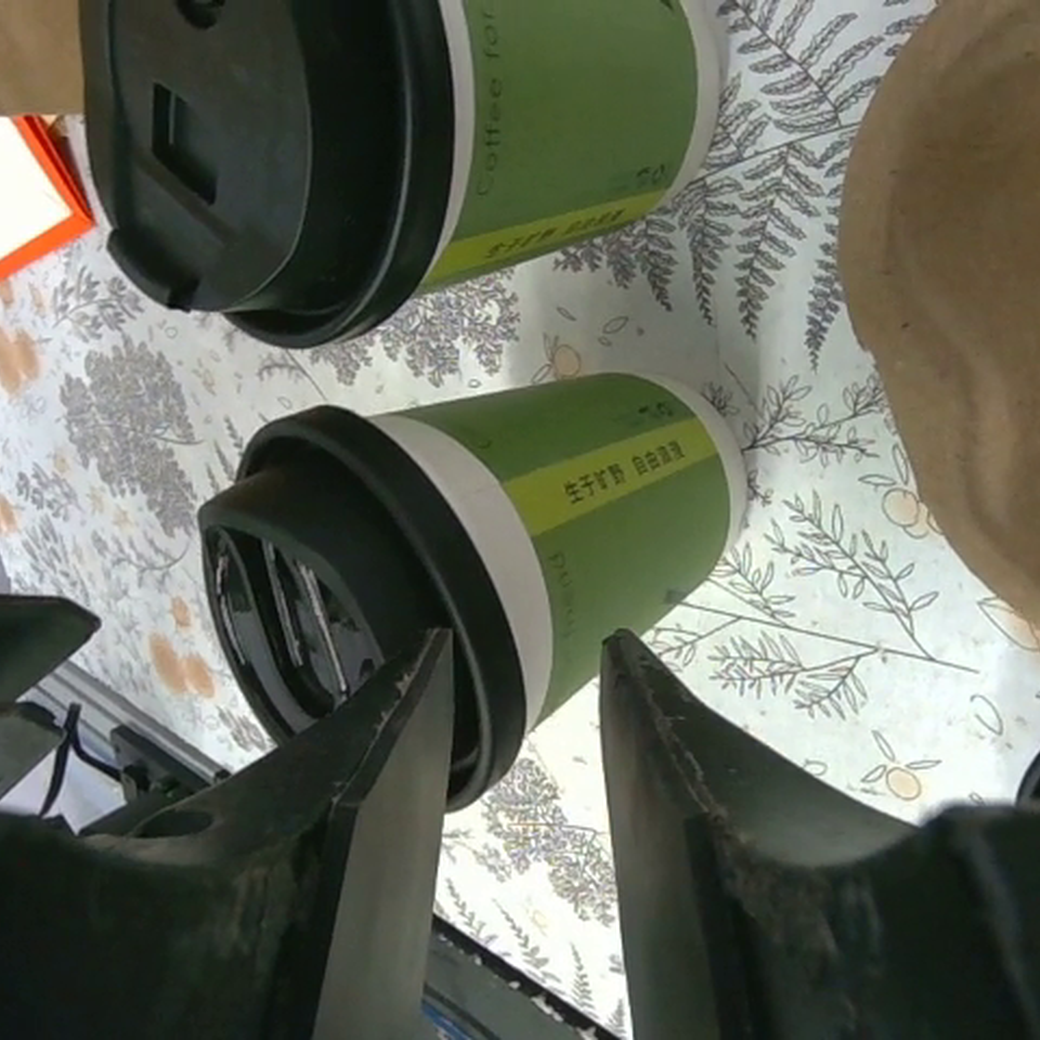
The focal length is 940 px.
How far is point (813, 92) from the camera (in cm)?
20.7
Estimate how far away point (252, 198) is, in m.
0.153
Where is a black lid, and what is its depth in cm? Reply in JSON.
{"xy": [267, 102], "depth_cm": 14.2}
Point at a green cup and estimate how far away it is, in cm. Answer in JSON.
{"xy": [516, 518], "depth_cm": 17.7}
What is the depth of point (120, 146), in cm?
17.3
